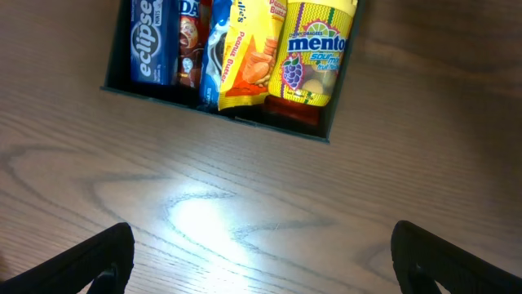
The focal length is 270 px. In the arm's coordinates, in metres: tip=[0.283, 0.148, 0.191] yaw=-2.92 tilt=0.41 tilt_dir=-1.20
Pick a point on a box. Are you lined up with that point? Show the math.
Box: pixel (178, 96)
Spot straight below the gripper: (271, 172)
Error right in the image ≈ -0.089 m
Error up in the image ≈ 0.077 m
Image right, in the arm's axes = (cos(yaw), sin(yaw)) = (cos(-2.92), sin(-2.92)) = (-0.976, -0.220)
Image up, in the arm's axes = (-sin(yaw), cos(yaw)) = (0.220, -0.976)
Move = error right × image right + error up × image up = -0.089 × (-0.976, -0.220) + 0.077 × (0.220, -0.976) = (0.104, -0.056) m
Target = tip + move = (0.283, 0.148) + (0.104, -0.056) = (0.387, 0.092) m
Distance to move = √(0.104² + (-0.056)²) = 0.118 m
Lined up (within 0.02 m)? 0.118 ≥ 0.02, so no
